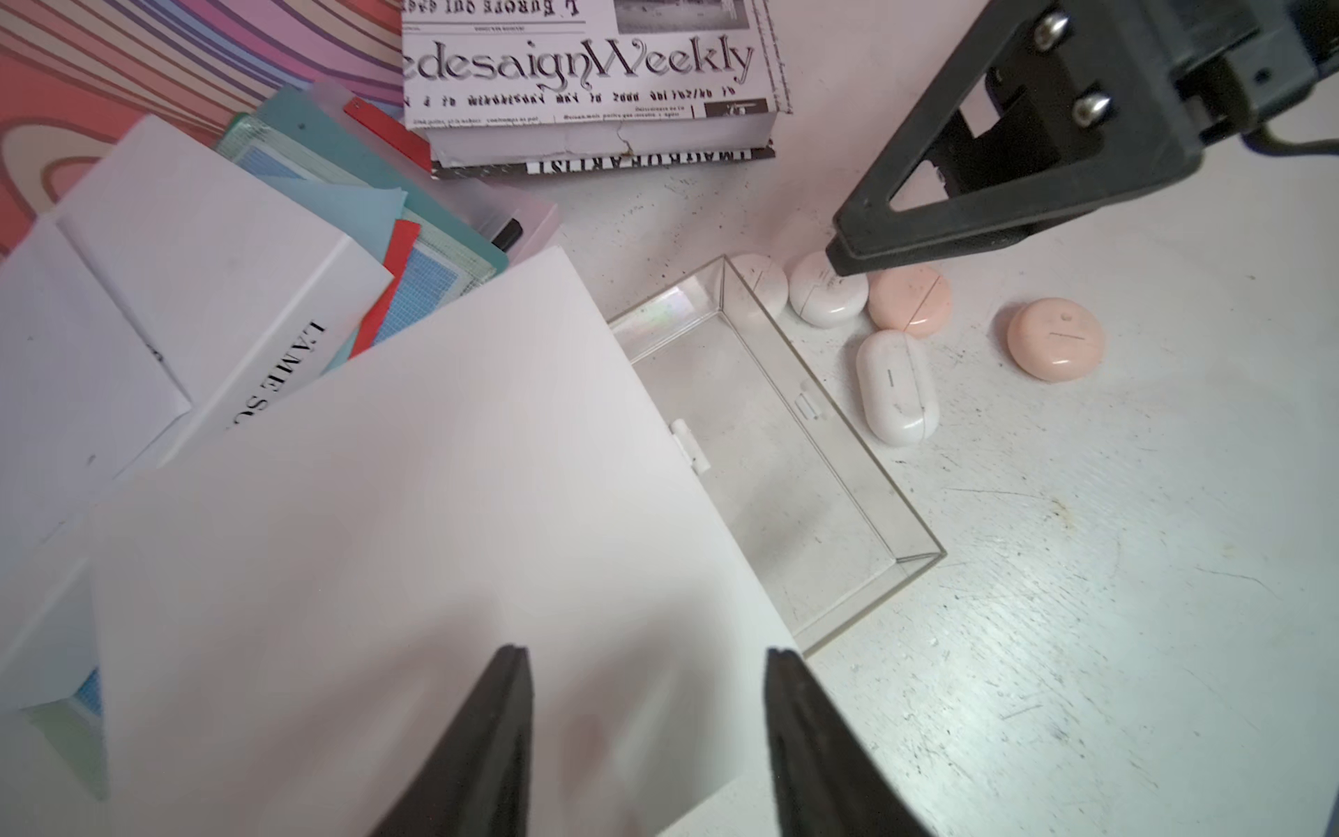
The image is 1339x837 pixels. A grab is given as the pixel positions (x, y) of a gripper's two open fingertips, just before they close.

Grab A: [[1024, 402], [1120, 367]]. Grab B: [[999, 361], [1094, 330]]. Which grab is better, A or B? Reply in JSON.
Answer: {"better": "B", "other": "slips"}

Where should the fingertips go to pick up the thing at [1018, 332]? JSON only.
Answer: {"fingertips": [[1002, 303], [1096, 391]]}

